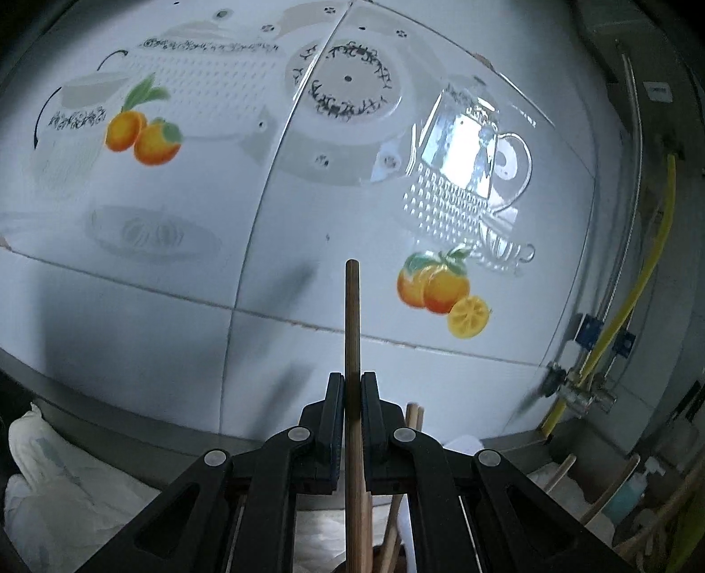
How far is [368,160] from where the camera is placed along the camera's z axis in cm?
16.4

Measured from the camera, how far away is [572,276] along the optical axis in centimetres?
25.5

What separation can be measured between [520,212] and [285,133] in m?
0.198

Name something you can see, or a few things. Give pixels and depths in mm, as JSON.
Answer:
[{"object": "thin round wooden rod", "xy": [352, 319], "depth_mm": 139}]

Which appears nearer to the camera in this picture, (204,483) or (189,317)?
(204,483)

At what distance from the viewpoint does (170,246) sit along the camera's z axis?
14.3cm

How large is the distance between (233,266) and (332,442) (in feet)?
0.397

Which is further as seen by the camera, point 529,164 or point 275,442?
point 529,164

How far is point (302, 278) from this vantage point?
172mm

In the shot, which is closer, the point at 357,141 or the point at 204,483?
the point at 204,483

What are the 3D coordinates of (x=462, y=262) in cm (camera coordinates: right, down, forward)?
(8.3, -1.9, 20.2)

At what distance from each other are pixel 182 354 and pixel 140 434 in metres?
0.081

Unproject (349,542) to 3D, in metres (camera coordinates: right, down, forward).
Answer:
(-0.002, 0.103, 0.078)

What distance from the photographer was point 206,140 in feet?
0.437

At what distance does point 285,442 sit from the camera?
72 mm

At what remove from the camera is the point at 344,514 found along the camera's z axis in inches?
7.88

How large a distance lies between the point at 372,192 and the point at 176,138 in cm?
13.0

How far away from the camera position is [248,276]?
162 millimetres
